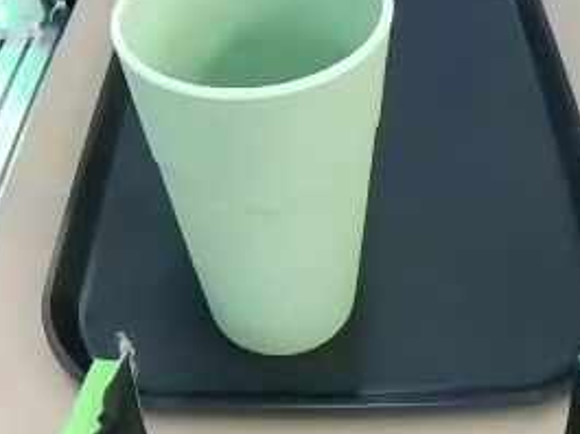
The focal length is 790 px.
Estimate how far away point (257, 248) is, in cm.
27.1
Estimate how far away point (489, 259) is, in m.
0.36
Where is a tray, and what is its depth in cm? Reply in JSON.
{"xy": [495, 279], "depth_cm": 35.7}
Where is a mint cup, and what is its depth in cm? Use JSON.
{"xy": [252, 38], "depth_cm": 28.7}
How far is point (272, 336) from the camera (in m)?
0.32
